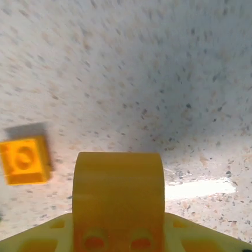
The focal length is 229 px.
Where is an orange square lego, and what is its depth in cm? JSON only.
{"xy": [24, 158], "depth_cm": 15.7}
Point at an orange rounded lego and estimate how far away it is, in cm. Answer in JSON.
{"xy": [119, 191], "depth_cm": 7.8}
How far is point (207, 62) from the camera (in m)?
0.125
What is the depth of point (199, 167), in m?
0.141
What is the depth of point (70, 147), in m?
0.157
